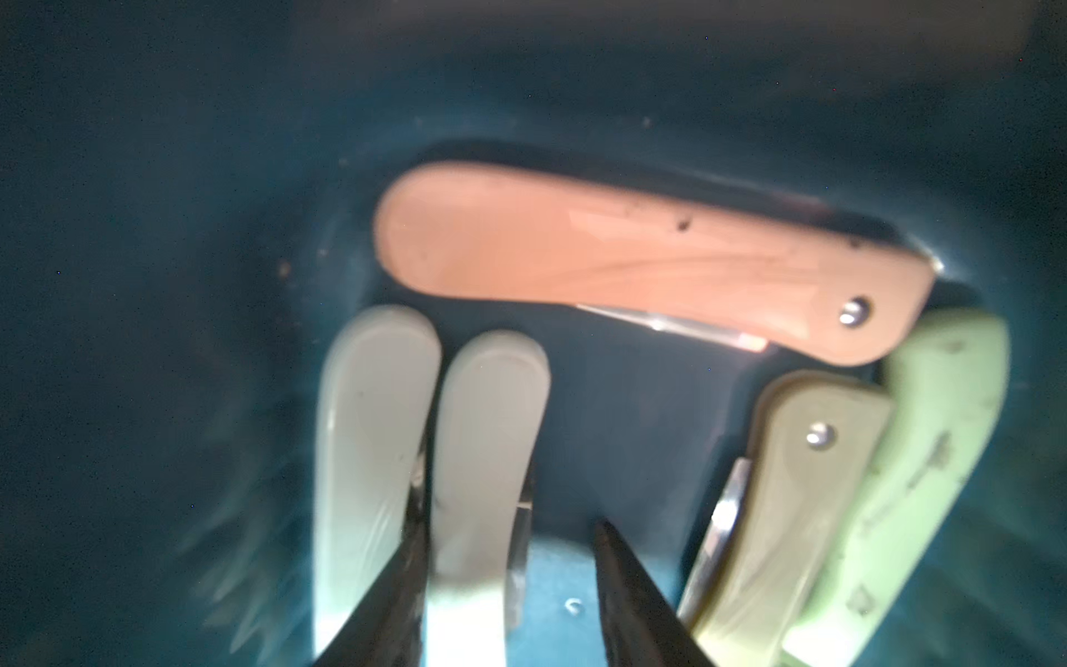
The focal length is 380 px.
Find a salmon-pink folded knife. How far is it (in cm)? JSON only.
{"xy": [636, 260], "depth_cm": 6.7}
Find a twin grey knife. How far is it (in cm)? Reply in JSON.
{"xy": [375, 433], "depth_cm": 8.0}
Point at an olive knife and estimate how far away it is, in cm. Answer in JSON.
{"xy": [796, 490], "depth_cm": 8.3}
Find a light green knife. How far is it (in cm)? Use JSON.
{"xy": [924, 462], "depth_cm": 7.5}
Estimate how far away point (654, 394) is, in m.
0.084
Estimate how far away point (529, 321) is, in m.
0.080
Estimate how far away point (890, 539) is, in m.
0.080
